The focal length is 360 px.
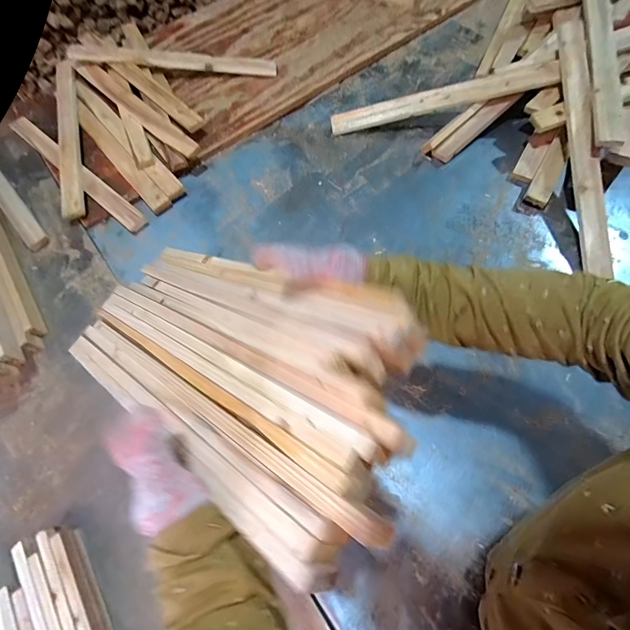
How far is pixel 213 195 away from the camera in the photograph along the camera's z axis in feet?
2.448

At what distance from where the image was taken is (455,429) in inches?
21.40

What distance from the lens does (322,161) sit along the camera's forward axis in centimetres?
77.0

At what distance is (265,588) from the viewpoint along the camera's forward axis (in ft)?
0.847

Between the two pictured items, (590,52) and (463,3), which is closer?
(590,52)

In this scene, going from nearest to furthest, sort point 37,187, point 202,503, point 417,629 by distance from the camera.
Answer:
point 202,503 < point 417,629 < point 37,187

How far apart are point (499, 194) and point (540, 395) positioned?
1.284 ft

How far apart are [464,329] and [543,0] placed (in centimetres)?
94.9

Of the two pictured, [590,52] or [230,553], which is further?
[590,52]

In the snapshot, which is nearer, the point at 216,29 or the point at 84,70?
the point at 84,70

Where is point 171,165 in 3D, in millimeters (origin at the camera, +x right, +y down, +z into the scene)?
(-297, -311, 751)

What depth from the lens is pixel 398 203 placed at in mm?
714

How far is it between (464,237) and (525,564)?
55.4cm

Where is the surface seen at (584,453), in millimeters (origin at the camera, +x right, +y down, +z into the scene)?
(373, 192, 502)

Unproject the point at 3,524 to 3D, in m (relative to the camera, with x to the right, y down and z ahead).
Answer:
(-0.459, 0.309, 0.534)

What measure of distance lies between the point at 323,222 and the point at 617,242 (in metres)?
0.530

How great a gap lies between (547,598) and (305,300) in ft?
0.832

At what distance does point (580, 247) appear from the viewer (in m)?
0.650

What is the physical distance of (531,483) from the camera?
502 mm

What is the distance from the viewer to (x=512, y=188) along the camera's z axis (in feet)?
2.341

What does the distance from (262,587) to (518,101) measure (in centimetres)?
90.8

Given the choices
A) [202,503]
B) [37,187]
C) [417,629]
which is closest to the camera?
[202,503]

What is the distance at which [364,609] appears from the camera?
45.6 centimetres
